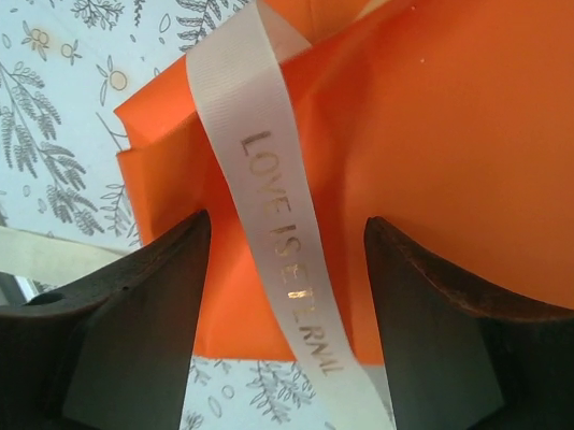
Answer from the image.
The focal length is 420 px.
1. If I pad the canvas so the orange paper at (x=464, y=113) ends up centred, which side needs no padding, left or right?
Left.
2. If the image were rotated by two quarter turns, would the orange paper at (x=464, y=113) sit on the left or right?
Left.
